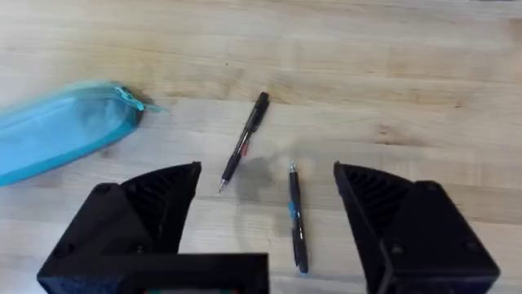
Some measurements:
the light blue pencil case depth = 33.6 cm
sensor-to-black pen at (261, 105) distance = 39.7 cm
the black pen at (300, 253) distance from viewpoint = 37.9 cm
